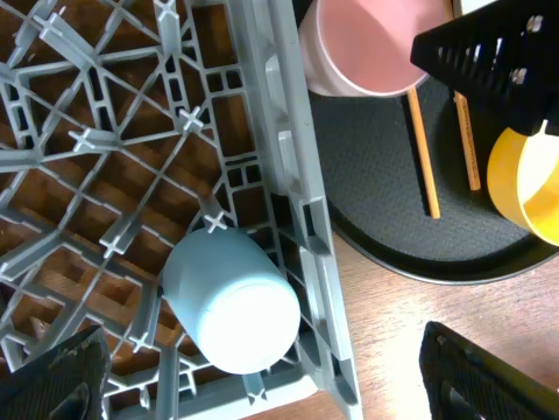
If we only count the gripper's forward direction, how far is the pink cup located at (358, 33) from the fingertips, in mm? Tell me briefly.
The pink cup located at (358, 33): 161 mm.
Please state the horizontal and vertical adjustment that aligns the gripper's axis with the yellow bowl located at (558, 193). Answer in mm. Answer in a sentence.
The gripper should go 265 mm to the right and 63 mm down.
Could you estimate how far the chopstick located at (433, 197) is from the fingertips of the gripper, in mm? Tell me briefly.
About 267 mm from the chopstick located at (433, 197).
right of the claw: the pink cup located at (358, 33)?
Yes
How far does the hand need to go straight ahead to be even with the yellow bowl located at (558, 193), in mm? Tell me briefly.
243 mm from the fingertips.
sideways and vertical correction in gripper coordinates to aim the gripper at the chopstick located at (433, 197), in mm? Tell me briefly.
Shift 141 mm to the right and 58 mm down.
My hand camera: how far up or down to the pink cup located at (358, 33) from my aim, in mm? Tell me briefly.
Approximately 69 mm up.
